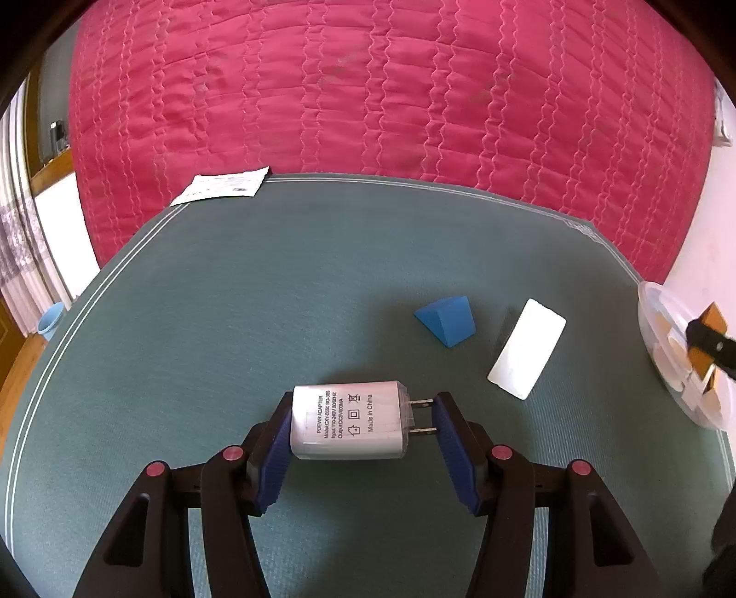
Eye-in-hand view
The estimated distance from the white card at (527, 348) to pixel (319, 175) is 405 millimeters.
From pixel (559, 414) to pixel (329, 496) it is 146 millimeters.
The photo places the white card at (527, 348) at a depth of 155 millimeters.
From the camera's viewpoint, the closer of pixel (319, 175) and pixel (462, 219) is pixel (462, 219).
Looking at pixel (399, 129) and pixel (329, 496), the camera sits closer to pixel (329, 496).
